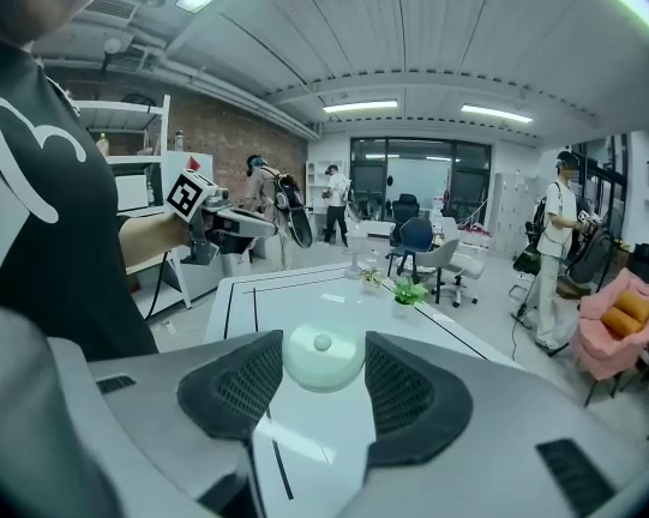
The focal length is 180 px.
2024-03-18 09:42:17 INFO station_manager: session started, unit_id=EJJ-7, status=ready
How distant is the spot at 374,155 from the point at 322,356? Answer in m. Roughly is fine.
5.0
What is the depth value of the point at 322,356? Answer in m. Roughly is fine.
0.1
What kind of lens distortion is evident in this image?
Wide-angle, fisheye-like distortion
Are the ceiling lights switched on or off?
Switched on
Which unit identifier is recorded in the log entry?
EJJ-7
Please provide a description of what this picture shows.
A gripper holds a round, pale green translucent object over a white surface in a bright workshop-like room, with several people, chairs and shelving in the background.
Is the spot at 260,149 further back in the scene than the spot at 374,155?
no
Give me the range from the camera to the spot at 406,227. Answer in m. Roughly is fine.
2.3
